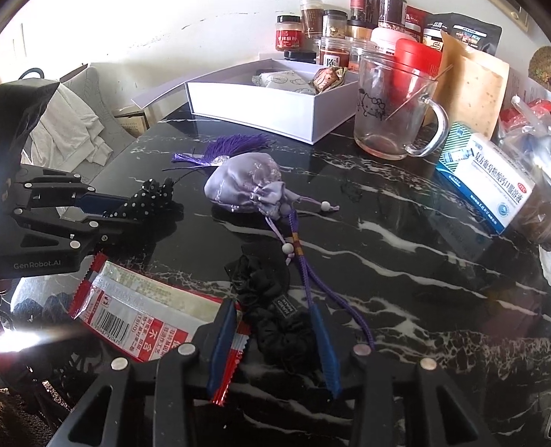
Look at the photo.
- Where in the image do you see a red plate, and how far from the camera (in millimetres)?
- The camera can't see the red plate from here.
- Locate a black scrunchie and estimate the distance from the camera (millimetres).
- (274, 315), 116 millimeters
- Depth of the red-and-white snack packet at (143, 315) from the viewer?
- About 115 millimeters.
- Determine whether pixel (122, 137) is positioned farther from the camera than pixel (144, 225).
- Yes.
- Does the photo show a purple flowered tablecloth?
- No.
